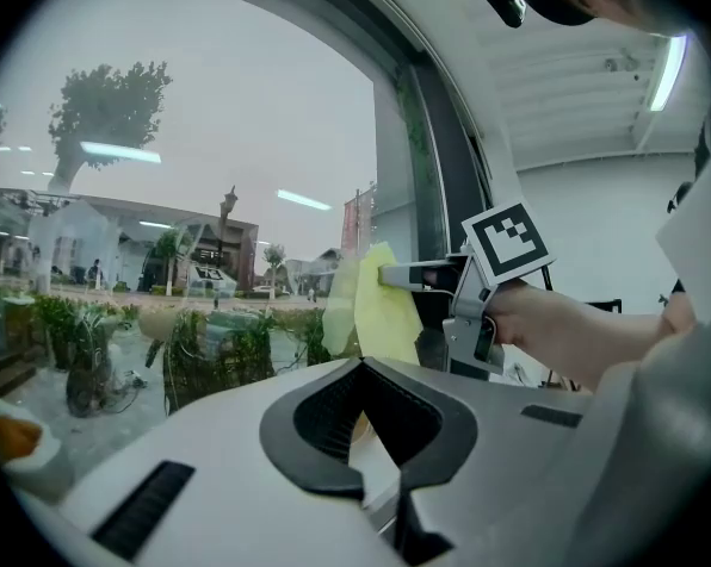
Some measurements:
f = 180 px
The spot at column 413, row 299 is at a depth of 0.234 meters.
The distance between the camera and the spot at column 506, row 170 comes out to 1.032 meters.
The Euclidean distance from the spot at column 413, row 299 to the spot at column 490, row 175 measures 1.588 meters.
The depth of the spot at column 445, row 241 is 0.531 meters.
Measured point to point, the spot at column 372, row 256 and the spot at column 445, row 241 are 0.406 meters apart.
